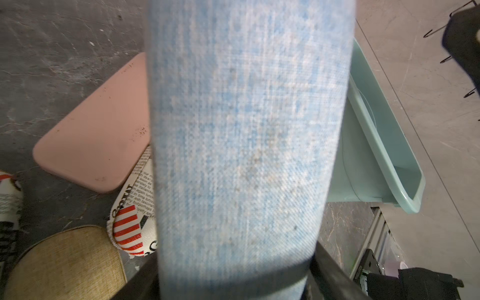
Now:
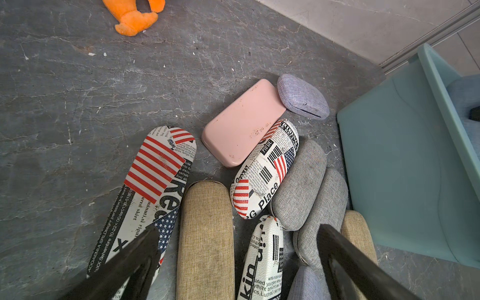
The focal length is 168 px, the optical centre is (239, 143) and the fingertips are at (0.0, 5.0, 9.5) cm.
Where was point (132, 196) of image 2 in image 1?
out of view
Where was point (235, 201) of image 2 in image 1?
[119, 242]
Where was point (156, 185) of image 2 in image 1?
out of view
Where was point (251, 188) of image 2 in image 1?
[141, 215]
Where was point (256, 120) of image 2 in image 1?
[137, 114]
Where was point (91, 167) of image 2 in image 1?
out of view
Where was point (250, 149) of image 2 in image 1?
[134, 158]
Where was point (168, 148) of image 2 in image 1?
out of view
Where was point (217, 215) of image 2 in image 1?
[85, 282]
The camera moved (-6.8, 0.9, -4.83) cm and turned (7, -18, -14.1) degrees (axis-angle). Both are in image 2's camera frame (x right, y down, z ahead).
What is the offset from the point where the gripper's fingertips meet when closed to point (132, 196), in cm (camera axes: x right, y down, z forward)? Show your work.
Match in image 1: out of view, so can't triangulate
Depth ≈ 16.5 cm
Right of the camera ≈ -10.5 cm
Down from the camera ≈ 4.9 cm
From the fingertips = (right, down, depth) - fingertips = (-10.5, 4.9, 16.5) - (0.0, 5.0, 9.5) = (-10.5, -0.1, 7.0) cm
Between the fingers? no
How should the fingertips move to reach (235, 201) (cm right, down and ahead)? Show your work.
Match in image 1: (119, 242)
Lens distortion: small
Without the rotation = (119, 242) rotated by (-7, 18, 14.1) degrees = (161, 228)
Disparity in x = 161 - 235 = -74 px
Pixels from centre = 161 - 239 = -78 px
Depth = (focal length * move right - pixels from centre * move ahead) / disparity = (168 * (-6.8) - (-78) * (-4.83)) / (-74) = (-1142.4 - 376.74) / (-74) = -1519.14 / (-74) = 20.5 cm
Right of the camera ≈ -0.5 cm
Down from the camera ≈ 6.6 cm
From the fingertips = (right, down, depth) - fingertips = (-0.5, 6.6, 20.5) - (0.0, 5.0, 9.5) = (-0.5, 1.6, 11.0) cm
Between the fingers? no
